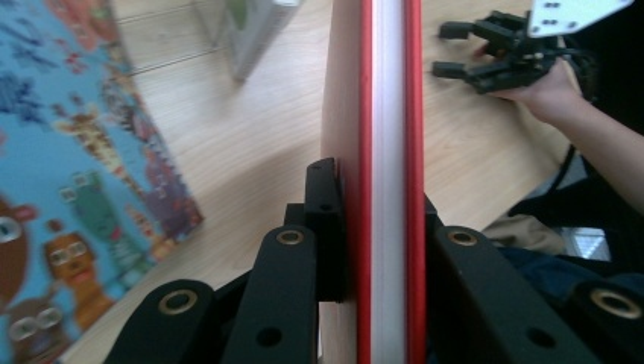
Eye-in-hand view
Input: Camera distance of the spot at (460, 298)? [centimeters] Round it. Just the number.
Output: 6
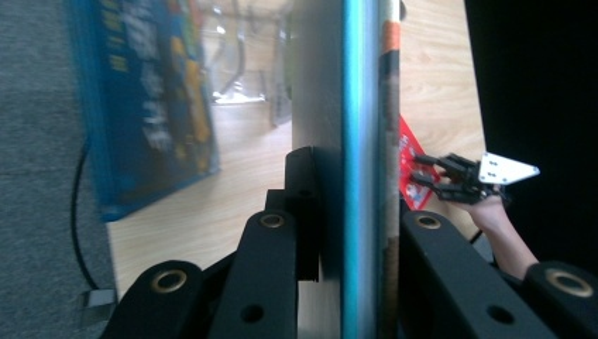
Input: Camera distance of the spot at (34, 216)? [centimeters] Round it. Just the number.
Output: 80
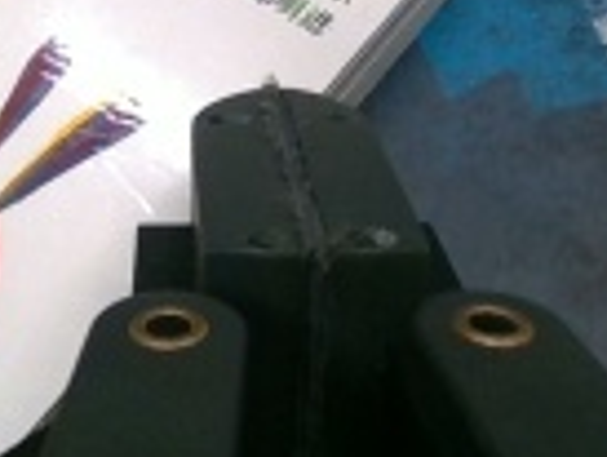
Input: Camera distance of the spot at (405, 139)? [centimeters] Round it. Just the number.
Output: 12
